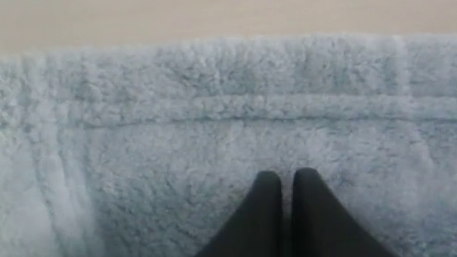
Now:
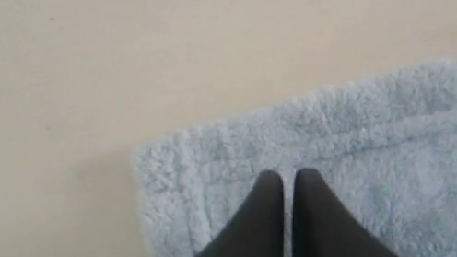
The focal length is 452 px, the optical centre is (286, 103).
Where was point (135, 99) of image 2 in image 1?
out of view
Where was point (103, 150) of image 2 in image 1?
out of view
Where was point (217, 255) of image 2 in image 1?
on the gripper
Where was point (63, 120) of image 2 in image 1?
out of view
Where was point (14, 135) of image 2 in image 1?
out of view
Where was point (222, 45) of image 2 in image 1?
out of view
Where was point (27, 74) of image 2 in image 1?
out of view
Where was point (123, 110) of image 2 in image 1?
out of view
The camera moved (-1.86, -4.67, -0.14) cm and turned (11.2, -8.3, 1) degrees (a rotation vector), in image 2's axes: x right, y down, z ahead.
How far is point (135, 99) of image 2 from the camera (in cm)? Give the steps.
Match in image 1: out of view, so can't triangulate
Depth ≈ 17.6 cm
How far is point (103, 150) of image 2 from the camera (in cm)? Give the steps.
Match in image 1: out of view, so can't triangulate
Depth ≈ 17.2 cm
